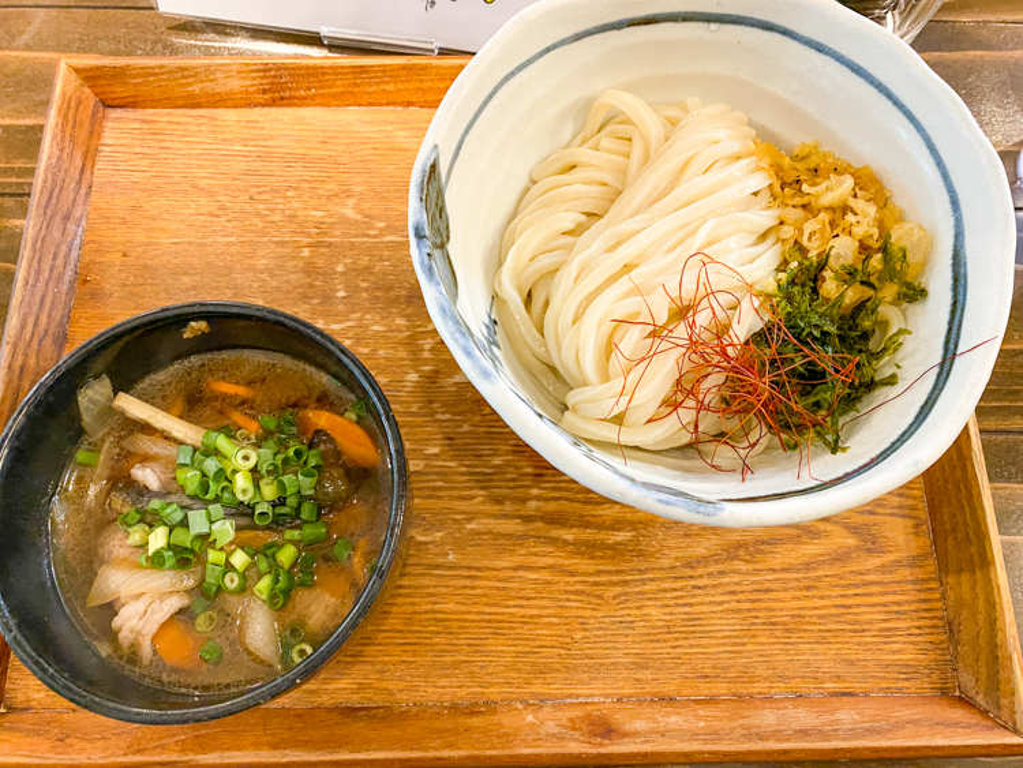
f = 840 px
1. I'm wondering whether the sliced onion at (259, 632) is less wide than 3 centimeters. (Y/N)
Y
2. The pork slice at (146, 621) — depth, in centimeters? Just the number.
26.8
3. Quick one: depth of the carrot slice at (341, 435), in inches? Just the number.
11.2
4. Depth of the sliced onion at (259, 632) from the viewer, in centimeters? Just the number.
26.9
